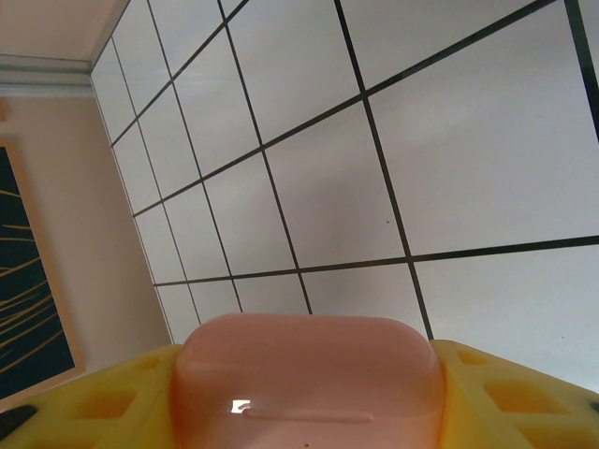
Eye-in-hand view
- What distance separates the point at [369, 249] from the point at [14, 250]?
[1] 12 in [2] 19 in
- 2
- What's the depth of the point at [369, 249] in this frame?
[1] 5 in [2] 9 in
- 2
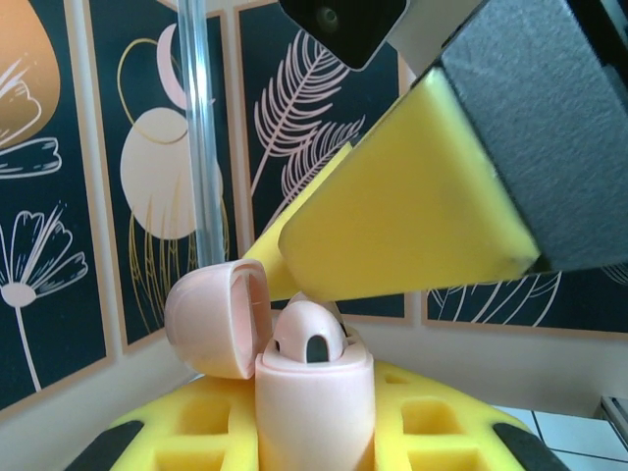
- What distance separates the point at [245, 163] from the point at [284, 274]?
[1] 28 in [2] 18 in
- 1
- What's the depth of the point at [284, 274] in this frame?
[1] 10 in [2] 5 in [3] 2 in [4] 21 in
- 2
